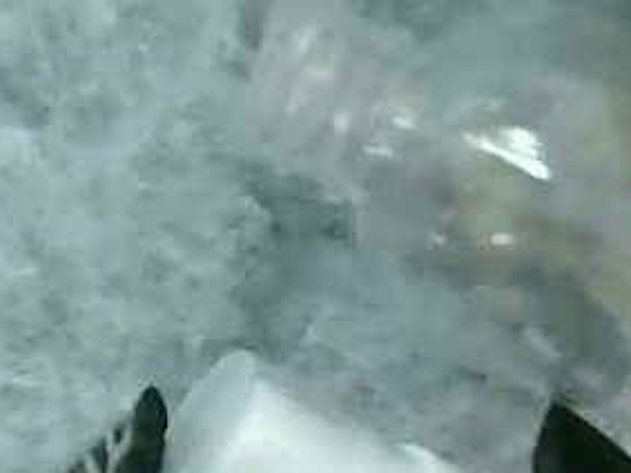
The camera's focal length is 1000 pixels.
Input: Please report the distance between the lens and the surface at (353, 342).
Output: Roughly 15.9 cm.
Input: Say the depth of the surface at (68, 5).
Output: Somewhere near 13.9 cm.
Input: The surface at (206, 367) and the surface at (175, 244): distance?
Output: It's about 2.2 cm.
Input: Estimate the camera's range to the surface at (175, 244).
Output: It's about 15.1 cm away.
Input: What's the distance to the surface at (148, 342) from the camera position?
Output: I'd estimate 15.8 cm.
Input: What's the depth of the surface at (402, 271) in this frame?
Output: It's 15.3 cm away.
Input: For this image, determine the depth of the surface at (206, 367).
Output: It's 16.0 cm away.
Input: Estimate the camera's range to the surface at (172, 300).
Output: Somewhere near 15.5 cm.
